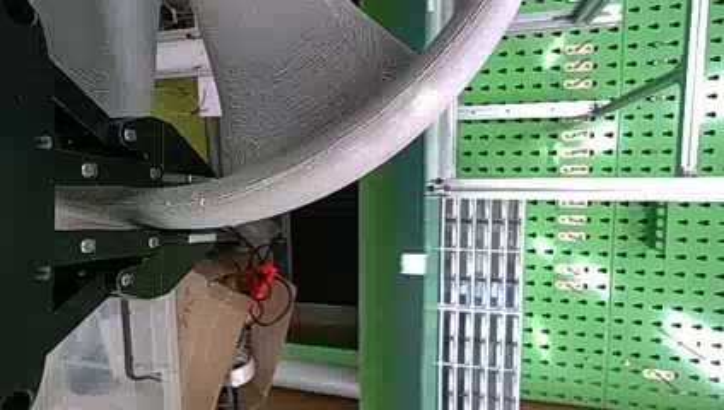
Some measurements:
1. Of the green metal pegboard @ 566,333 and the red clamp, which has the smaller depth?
the red clamp
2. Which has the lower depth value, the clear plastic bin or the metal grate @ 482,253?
the clear plastic bin
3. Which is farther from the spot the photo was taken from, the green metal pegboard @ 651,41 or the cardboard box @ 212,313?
the green metal pegboard
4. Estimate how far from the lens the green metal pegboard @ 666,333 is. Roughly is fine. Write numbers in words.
one hundred seven centimetres
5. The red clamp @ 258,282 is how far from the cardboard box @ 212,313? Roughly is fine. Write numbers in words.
twelve centimetres
